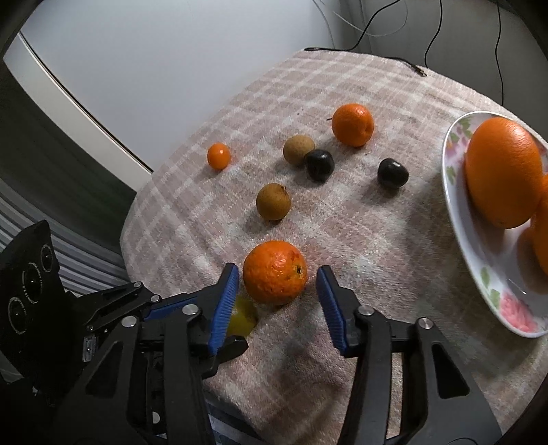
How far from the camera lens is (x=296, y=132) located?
0.197m

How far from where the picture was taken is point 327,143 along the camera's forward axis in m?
0.180

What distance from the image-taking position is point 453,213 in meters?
0.084

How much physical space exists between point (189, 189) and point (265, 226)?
0.108 meters

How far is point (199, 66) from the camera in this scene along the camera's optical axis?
251 mm

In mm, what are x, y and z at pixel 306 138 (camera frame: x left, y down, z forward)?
(-27, -66, 168)

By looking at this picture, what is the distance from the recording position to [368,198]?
14.2cm

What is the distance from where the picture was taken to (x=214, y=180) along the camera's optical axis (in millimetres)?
207

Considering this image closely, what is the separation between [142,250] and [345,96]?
11.41 inches

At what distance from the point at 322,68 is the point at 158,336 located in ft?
1.131

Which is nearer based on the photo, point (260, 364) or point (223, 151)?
point (260, 364)

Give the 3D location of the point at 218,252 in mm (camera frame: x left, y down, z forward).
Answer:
(45, 29, 164)

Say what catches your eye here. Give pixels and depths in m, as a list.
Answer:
- small oval kumquat [219, 156]: 0.203 m
- flowered plate [456, 191]: 0.092 m
- mandarin [275, 271]: 0.109 m

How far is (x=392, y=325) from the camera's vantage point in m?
0.069

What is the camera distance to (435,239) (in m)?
0.109

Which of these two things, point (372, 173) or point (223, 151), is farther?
point (223, 151)

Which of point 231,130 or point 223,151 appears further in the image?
point 231,130
